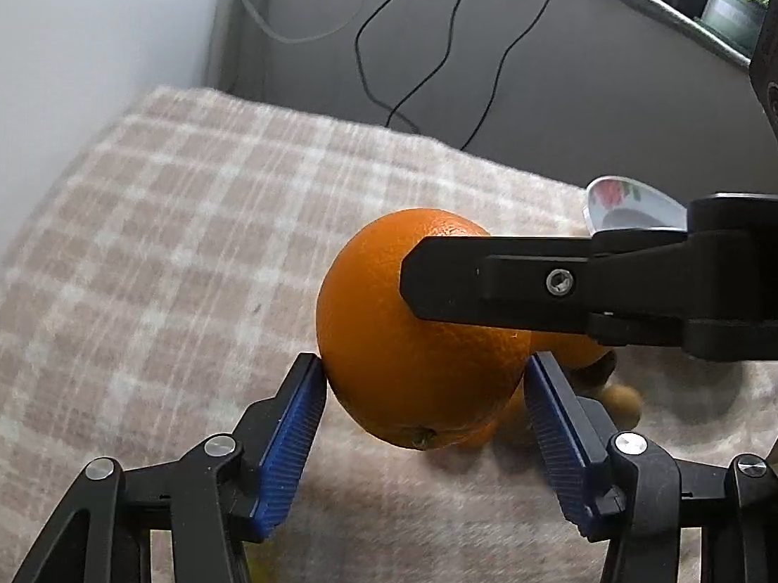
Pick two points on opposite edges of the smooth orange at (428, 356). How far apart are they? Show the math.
True size: about 6.5 cm
Edges: (372, 223), (463, 438)
Size in pixels = sqrt((463 - 372)^2 + (438 - 223)^2) = 233 px
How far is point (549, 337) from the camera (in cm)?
19.3
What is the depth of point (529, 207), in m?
0.335
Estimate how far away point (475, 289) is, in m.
0.086
